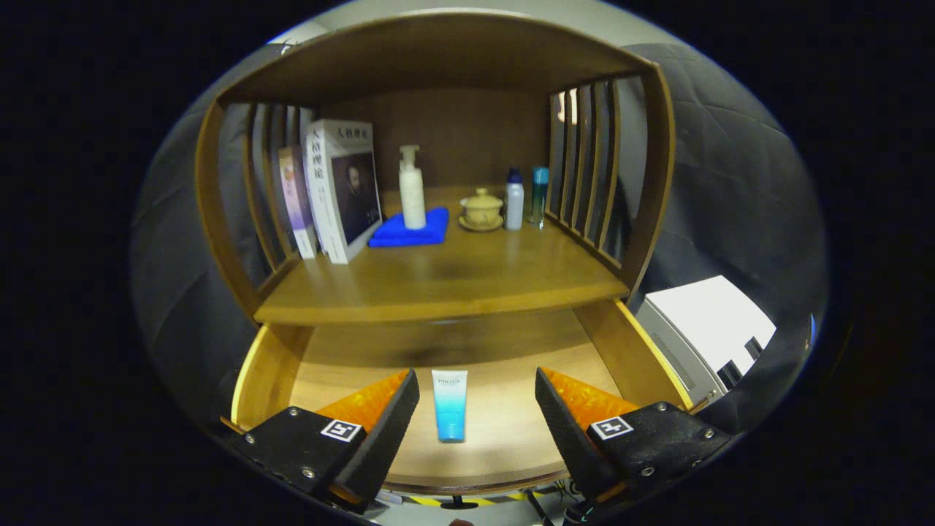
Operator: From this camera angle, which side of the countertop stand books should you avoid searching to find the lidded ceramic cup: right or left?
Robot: Left.
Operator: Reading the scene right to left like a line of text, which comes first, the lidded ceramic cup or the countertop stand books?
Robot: The lidded ceramic cup.
